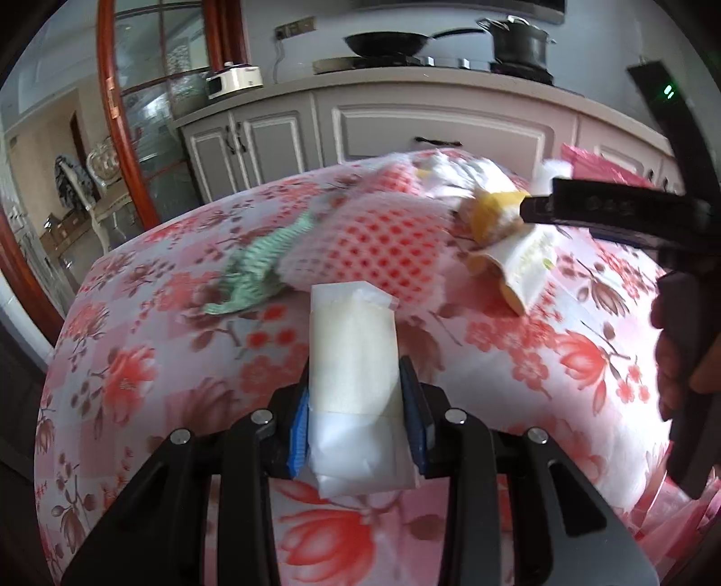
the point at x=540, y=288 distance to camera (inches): 8
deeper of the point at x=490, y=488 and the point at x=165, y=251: point at x=165, y=251
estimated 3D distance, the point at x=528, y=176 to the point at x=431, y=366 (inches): 27
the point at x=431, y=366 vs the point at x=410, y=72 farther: point at x=410, y=72
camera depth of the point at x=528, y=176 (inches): 23
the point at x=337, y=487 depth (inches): 3
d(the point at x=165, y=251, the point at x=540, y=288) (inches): 17
